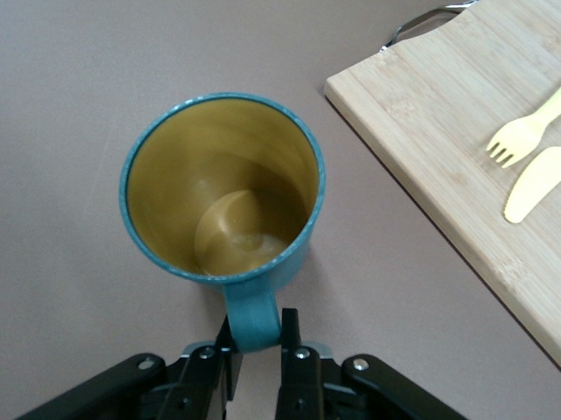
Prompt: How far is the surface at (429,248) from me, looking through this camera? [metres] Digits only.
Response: 0.231

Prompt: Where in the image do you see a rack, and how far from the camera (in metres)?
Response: Rack not visible.

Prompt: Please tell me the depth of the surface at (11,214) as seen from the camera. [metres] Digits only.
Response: 0.232

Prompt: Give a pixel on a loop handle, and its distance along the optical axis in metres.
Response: (252,312), 0.131 metres

